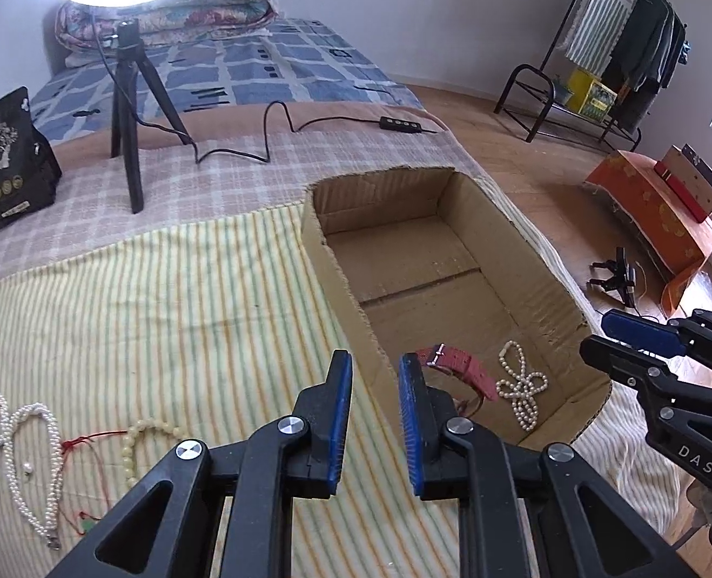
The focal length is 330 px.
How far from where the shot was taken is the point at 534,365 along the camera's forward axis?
263 millimetres

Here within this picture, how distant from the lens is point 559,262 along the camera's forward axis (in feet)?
1.195

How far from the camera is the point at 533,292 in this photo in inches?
10.71

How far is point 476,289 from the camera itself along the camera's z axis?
0.305m

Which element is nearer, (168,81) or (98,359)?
(98,359)

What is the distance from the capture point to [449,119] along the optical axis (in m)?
1.386

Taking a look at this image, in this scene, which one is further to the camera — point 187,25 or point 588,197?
point 588,197

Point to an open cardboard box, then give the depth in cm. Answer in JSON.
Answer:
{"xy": [545, 283], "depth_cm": 26.0}

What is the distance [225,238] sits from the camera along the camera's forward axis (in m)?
0.283

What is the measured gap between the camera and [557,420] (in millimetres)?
223

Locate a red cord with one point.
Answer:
(69, 446)

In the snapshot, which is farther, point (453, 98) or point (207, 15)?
point (453, 98)

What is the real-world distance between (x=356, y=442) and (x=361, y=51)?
172.5 centimetres

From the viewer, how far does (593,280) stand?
883mm

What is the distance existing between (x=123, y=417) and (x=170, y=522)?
0.629 feet

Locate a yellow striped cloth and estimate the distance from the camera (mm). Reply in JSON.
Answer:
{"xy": [167, 315], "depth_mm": 230}

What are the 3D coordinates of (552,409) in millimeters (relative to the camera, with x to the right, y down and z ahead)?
(170, 107, 240)

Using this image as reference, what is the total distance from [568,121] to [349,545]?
9.046ft

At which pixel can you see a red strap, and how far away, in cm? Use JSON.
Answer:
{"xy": [462, 369], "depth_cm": 18.0}

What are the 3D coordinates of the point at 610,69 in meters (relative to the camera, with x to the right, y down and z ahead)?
(1.724, -1.501, 1.388)

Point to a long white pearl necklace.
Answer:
[21, 455]

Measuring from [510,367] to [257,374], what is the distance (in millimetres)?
203
